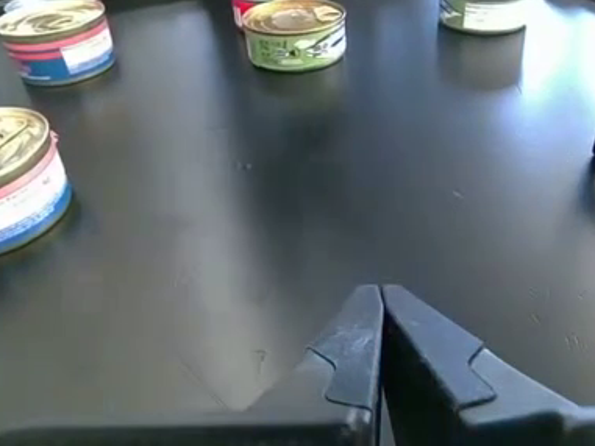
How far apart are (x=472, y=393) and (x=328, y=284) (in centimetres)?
17.5

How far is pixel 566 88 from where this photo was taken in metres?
0.363

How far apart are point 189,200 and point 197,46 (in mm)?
247

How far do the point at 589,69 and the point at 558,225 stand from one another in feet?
0.679

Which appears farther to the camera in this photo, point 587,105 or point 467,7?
point 467,7

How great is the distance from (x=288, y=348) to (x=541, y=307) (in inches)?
4.35

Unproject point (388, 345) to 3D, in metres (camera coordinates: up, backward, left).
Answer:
(-0.021, -0.086, -0.016)

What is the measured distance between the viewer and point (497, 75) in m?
0.388

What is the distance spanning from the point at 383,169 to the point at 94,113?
0.749ft

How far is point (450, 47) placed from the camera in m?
0.437

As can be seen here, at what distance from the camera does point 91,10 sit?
0.442 meters

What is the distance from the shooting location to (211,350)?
21.4 centimetres

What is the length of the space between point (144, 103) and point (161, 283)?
0.200 m

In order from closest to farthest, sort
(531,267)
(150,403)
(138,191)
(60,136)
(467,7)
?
(150,403)
(531,267)
(138,191)
(60,136)
(467,7)

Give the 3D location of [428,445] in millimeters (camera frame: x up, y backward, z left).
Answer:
(-31, -69, -18)

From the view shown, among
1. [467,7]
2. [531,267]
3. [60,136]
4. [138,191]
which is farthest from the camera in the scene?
[467,7]

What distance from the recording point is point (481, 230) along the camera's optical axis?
254 mm

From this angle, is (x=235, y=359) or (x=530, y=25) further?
(x=530, y=25)

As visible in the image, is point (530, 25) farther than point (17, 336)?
Yes

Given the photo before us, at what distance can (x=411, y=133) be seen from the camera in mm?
333

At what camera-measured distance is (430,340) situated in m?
0.076

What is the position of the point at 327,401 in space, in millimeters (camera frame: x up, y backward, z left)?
(-21, -60, -4)

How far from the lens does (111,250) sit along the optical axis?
269 millimetres
